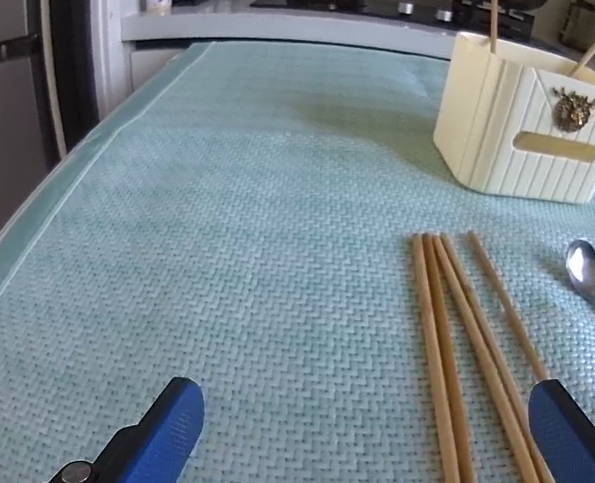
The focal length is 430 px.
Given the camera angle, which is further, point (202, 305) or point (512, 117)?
point (512, 117)

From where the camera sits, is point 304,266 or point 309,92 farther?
point 309,92

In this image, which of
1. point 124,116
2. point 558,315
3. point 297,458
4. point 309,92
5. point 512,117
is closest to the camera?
point 297,458

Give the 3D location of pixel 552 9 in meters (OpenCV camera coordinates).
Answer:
(0.817, -0.808, 1.100)

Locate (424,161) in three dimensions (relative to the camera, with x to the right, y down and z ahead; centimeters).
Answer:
(12.3, -8.1, 40.5)

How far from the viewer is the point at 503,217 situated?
325 mm

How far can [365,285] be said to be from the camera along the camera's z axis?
10.32 inches

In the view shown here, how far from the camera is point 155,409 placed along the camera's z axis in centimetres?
9.8

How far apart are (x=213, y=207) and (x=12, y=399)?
20.0cm

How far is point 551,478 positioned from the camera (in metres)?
0.150

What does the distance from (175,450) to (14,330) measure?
0.187m

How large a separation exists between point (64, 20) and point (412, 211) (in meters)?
0.768

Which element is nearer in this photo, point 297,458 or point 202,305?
point 297,458

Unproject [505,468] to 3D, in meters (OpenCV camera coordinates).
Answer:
(0.094, 0.106, 0.162)

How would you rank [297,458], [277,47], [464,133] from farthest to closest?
1. [277,47]
2. [464,133]
3. [297,458]

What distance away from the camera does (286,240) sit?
295mm

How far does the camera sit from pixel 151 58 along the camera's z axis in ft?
2.602

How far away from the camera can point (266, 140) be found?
0.416 meters

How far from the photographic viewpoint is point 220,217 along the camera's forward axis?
12.33 inches

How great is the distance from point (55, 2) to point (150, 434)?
2.876 ft

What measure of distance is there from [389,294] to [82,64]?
0.781 meters

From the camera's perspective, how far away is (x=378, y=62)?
68.4 cm

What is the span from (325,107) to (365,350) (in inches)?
14.12
